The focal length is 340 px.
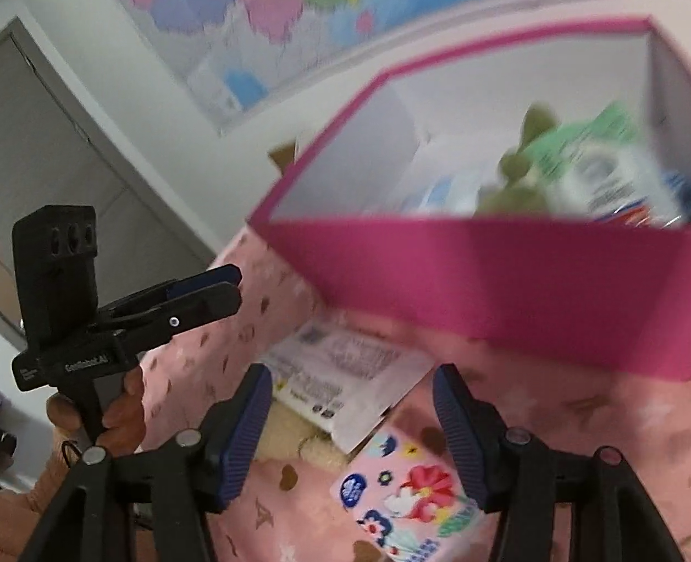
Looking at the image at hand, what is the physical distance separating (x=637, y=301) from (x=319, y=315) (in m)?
0.244

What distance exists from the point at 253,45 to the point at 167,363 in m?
0.490

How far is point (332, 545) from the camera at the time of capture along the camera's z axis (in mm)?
150

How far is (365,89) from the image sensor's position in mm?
307

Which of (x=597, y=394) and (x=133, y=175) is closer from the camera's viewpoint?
(x=597, y=394)

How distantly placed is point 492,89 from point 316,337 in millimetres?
281

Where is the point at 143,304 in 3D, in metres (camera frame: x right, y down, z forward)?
(-0.148, 0.016, 0.216)

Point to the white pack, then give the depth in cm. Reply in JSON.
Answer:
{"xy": [349, 376], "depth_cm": 20.1}

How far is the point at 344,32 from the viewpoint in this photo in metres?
0.339

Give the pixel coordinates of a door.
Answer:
(25, 161)

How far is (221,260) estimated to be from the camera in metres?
0.507

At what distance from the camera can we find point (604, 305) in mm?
96

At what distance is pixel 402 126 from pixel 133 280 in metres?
1.315

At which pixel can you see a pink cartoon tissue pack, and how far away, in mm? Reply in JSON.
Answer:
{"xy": [409, 508], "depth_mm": 123}

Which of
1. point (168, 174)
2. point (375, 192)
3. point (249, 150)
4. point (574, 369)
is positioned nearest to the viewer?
point (574, 369)

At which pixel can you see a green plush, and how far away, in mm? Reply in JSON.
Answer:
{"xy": [519, 167], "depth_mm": 177}

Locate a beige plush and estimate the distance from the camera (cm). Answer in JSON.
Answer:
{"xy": [305, 450], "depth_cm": 17.2}

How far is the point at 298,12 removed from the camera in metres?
0.338

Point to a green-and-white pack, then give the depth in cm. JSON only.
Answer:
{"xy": [602, 172], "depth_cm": 13.2}

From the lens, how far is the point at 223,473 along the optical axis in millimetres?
66

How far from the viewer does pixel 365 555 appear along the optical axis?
137mm

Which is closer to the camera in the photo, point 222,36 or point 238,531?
point 238,531

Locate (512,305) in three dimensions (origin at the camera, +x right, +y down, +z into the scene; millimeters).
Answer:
(72, 10, 134)
